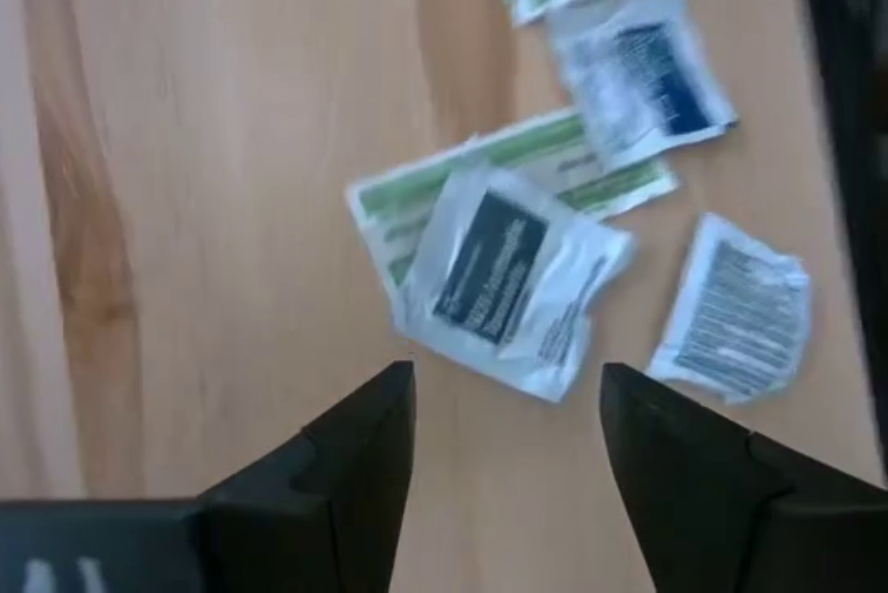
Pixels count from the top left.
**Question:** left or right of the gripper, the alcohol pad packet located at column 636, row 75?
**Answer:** right

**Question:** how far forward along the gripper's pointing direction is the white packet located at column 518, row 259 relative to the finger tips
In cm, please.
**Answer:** 4.3

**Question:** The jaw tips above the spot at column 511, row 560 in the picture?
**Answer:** yes

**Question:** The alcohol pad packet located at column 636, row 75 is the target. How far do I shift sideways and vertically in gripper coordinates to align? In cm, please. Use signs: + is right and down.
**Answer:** (4.0, -6.3)

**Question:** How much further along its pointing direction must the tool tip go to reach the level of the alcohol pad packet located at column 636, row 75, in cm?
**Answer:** 7.5

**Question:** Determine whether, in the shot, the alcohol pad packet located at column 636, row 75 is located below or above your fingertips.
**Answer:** above

